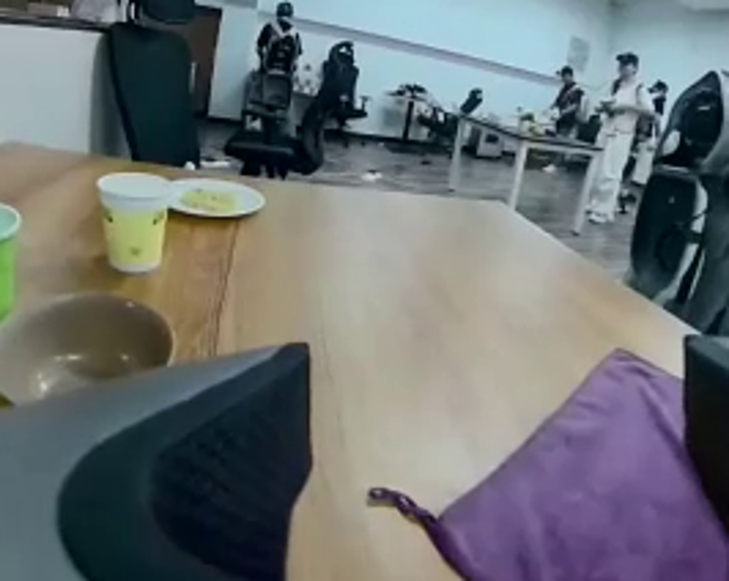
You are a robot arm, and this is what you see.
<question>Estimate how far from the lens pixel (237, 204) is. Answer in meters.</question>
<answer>0.632m or so.</answer>
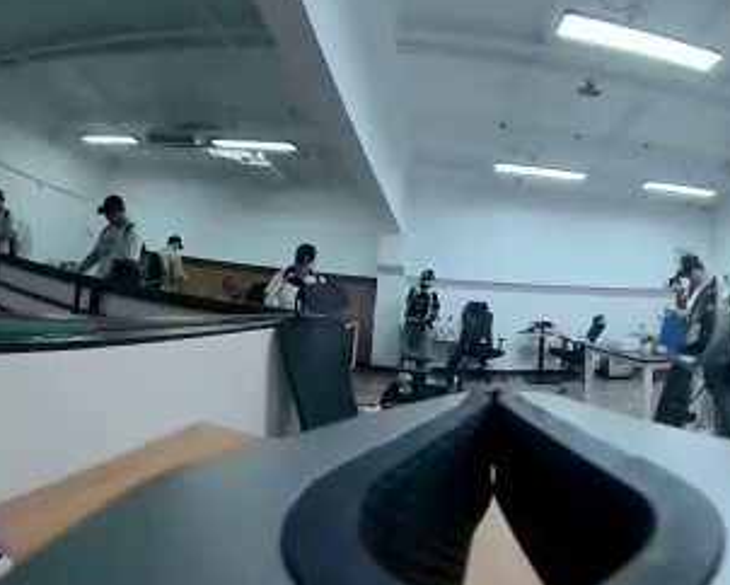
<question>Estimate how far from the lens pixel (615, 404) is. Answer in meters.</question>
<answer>3.333m or so.</answer>
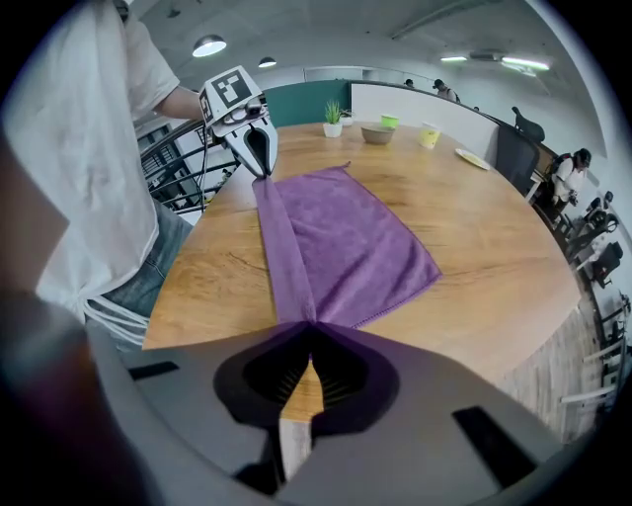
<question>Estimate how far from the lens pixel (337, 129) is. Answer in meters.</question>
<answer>0.440m or so.</answer>
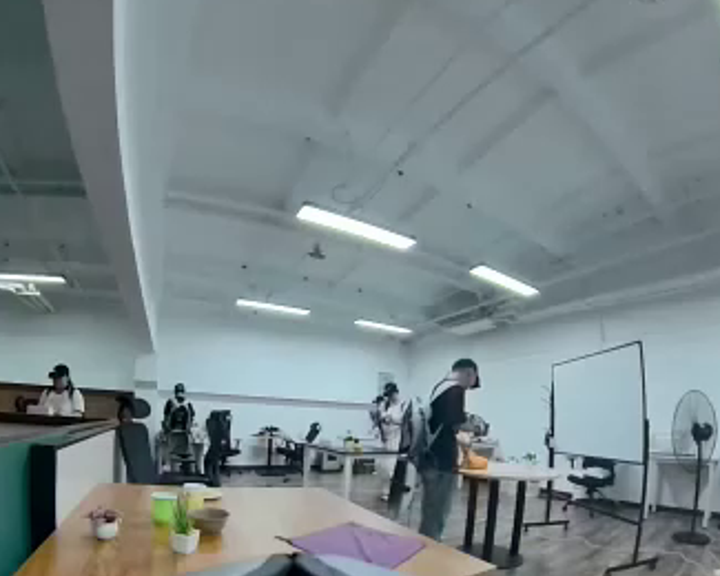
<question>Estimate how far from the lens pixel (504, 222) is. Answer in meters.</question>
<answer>4.413m or so.</answer>
